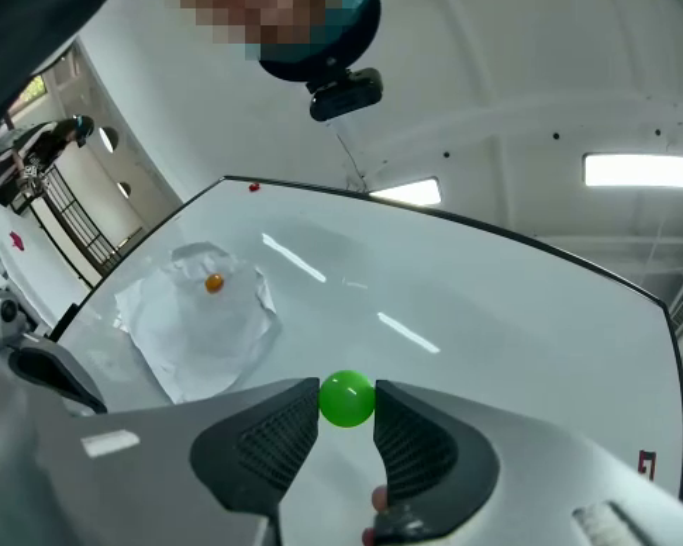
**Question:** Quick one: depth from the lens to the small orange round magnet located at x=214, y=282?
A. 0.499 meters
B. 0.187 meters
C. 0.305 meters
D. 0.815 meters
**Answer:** C

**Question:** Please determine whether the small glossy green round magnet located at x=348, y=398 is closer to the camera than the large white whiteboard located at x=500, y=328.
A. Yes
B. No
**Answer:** A

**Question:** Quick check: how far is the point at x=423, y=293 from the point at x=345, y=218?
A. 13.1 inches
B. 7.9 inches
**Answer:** B

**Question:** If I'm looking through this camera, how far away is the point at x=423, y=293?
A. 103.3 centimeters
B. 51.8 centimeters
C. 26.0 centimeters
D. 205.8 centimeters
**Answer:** C

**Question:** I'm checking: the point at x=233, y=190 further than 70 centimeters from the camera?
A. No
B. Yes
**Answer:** A

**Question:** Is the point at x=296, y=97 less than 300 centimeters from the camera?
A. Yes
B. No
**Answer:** A

